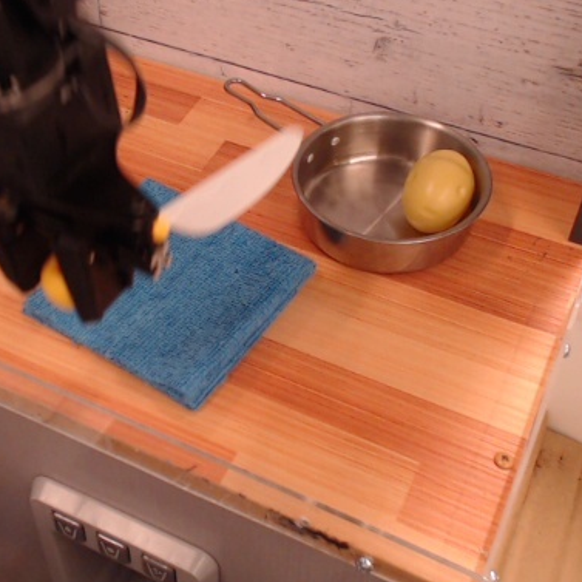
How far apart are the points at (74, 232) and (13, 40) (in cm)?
7.8
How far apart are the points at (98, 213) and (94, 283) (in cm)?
3.4
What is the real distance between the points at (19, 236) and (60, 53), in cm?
9.0
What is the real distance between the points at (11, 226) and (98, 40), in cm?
8.5
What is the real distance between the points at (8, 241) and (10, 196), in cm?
3.7
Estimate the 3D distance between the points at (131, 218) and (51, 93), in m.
0.048
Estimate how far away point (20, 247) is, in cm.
36.7
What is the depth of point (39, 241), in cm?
37.5
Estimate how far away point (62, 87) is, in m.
0.306
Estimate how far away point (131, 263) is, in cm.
32.8
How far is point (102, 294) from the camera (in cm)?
34.5
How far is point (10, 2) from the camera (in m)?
0.271
